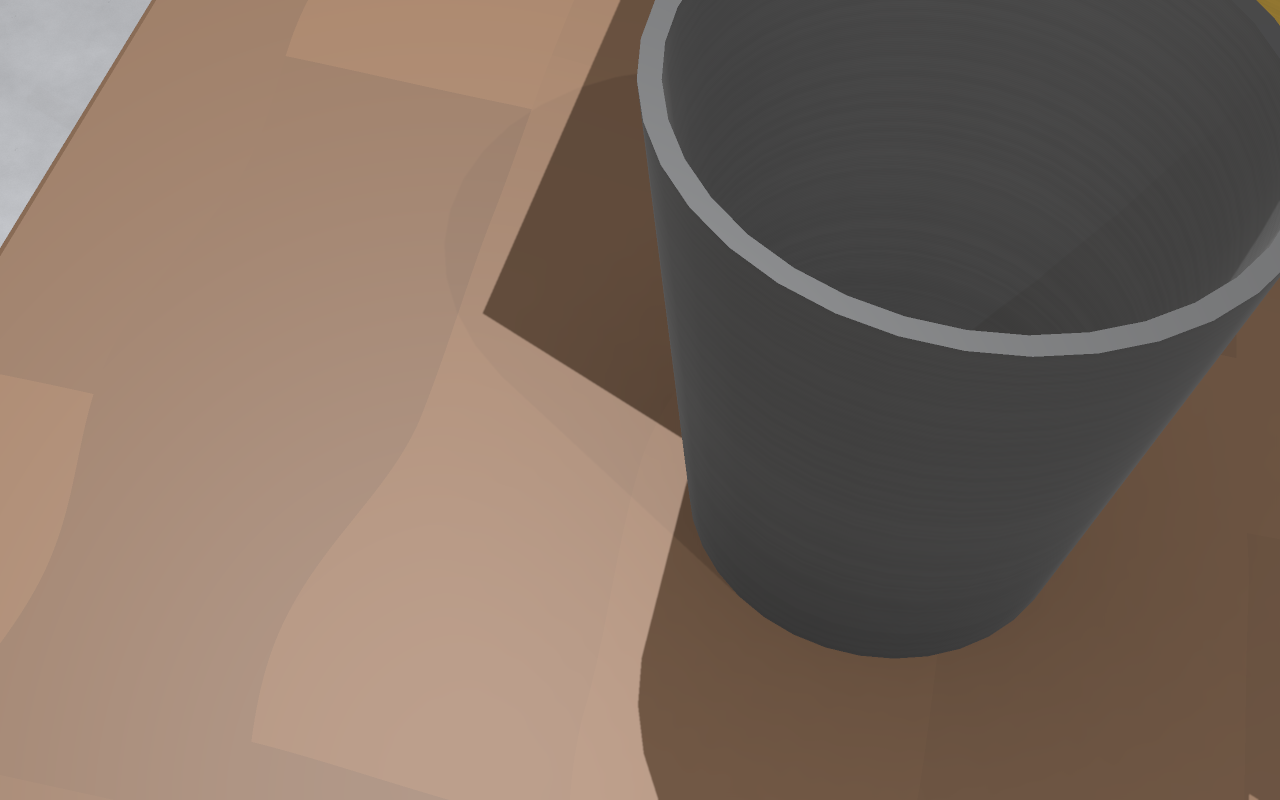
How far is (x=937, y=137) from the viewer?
0.920 ft

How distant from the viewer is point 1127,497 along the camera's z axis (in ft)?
0.982

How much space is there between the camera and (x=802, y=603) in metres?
0.270

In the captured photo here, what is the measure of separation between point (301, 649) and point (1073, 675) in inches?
4.46

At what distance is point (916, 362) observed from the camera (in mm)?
208

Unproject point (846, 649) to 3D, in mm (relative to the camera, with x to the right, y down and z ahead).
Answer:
(30, 37, 278)

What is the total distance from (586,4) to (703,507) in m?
0.129

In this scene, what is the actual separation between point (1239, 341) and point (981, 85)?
7.9 centimetres

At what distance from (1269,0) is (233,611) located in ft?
0.663

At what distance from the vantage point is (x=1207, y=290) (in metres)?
0.246

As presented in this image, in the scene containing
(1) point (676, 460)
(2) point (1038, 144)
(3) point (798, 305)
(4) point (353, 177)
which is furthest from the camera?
(4) point (353, 177)

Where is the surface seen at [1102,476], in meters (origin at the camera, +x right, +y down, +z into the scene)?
(0.058, 0.010, 0.239)

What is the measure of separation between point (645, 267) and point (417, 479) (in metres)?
0.058

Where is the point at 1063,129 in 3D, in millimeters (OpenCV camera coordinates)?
(61, -39, 271)

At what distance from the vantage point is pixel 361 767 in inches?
10.38

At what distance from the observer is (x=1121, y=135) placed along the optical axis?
26.4cm

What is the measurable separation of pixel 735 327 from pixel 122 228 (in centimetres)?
14.2

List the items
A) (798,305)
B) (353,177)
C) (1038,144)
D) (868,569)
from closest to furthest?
1. (798,305)
2. (868,569)
3. (1038,144)
4. (353,177)

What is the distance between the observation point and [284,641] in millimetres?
275

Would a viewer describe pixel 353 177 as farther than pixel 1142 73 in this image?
Yes

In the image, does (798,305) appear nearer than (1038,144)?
Yes

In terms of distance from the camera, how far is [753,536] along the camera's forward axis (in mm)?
263
